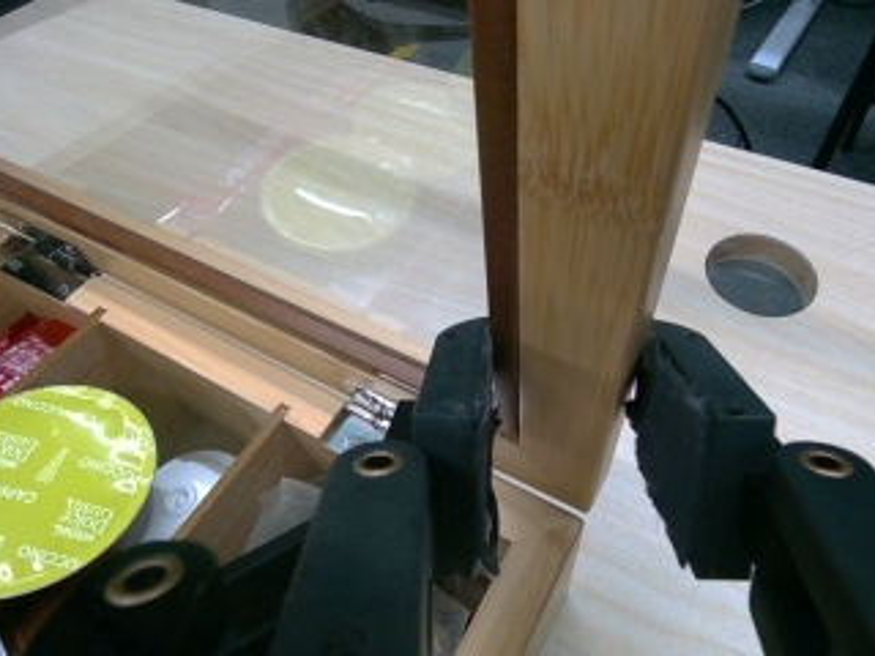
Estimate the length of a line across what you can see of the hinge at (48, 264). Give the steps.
Physical span: about 1.6 cm
Opposite edges: (37, 288), (60, 242)
Span in the image = sqrt((60 - 37)^2 + (288 - 242)^2) = 51 px
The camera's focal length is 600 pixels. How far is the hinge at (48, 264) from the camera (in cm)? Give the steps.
Depth = focal length * physical span / span in the image = 600 * 1.6 / 51 = 18.8 cm
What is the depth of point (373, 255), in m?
0.28
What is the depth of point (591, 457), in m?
0.11
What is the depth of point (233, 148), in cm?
33.3
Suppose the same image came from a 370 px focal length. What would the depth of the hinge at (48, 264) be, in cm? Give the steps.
Depth = focal length * physical span / span in the image = 370 * 1.6 / 51 = 11.6 cm
